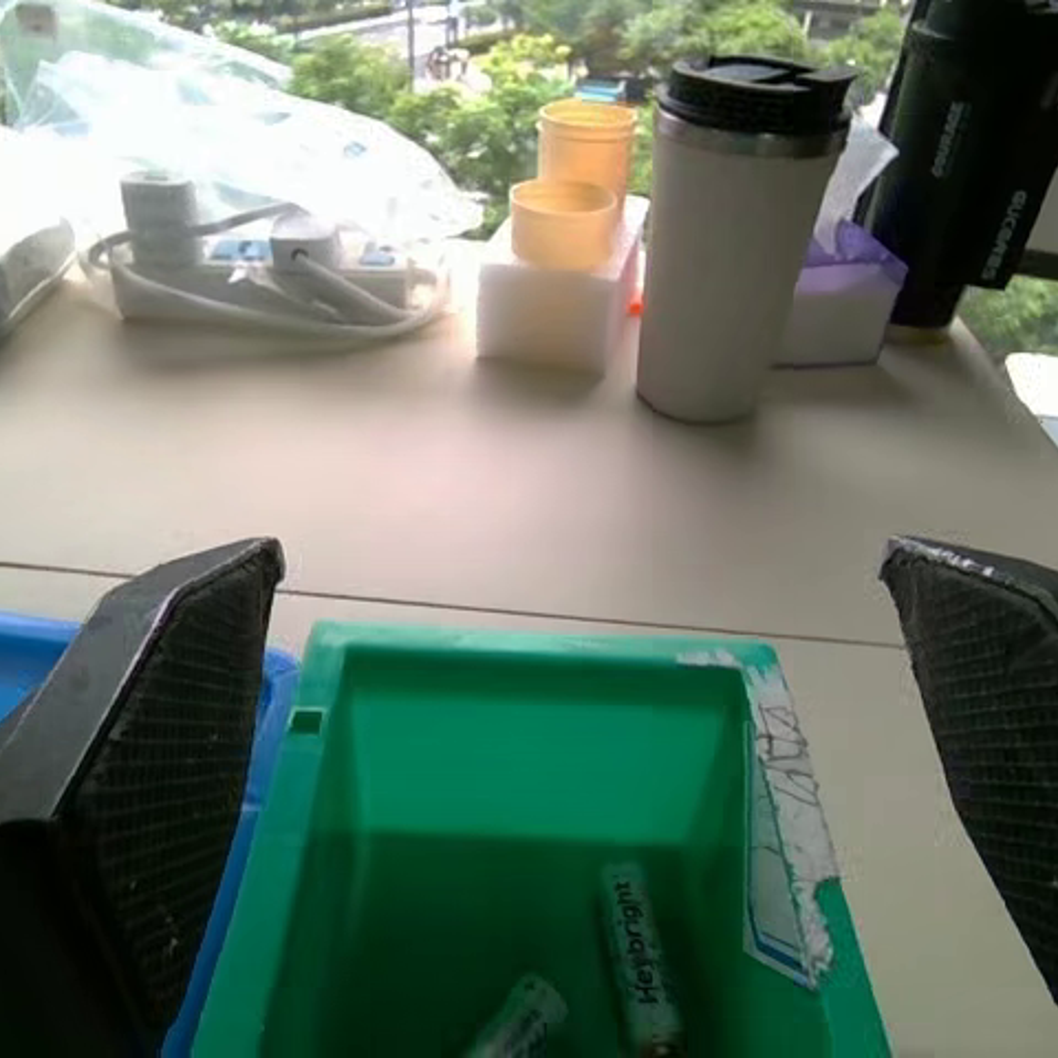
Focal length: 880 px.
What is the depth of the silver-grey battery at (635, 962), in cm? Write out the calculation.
True span ~ 1.3 cm
Endpoints: (611, 968), (662, 957)
Span in the image = sqrt((662 - 611)**2 + (968 - 957)**2) = 52 px
Distance = focal length * true span / span in the image = 880 * 1.3 / 52 = 22.0 cm
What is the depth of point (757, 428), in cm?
46.9
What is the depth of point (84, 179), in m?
0.472
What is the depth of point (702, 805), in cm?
24.0
